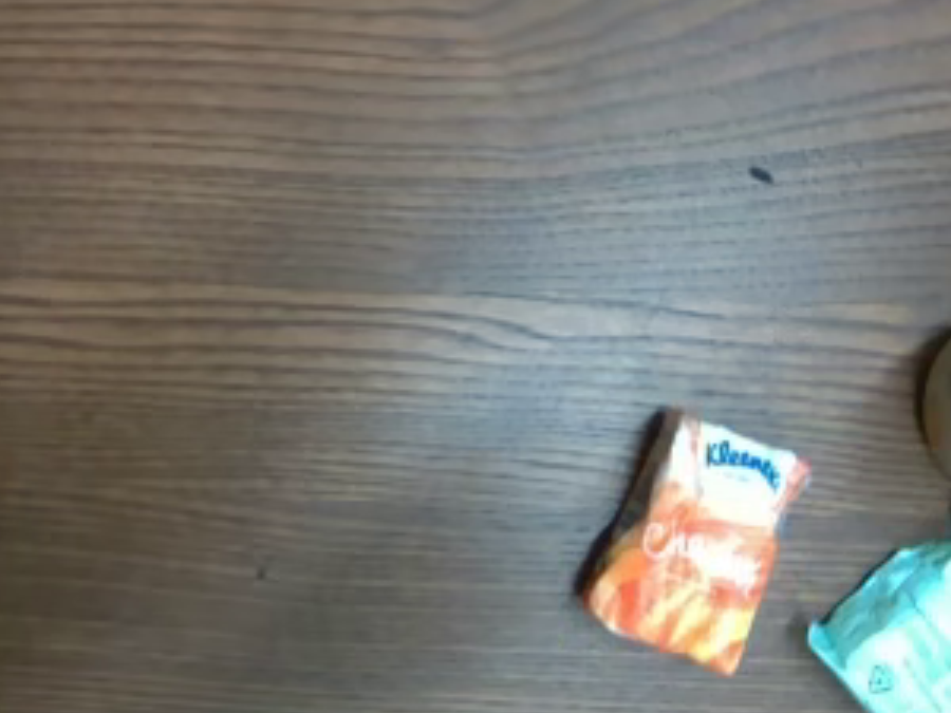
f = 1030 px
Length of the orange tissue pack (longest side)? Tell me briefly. Somewhere around 72 mm.
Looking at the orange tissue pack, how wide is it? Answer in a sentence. My estimate is 49 mm.
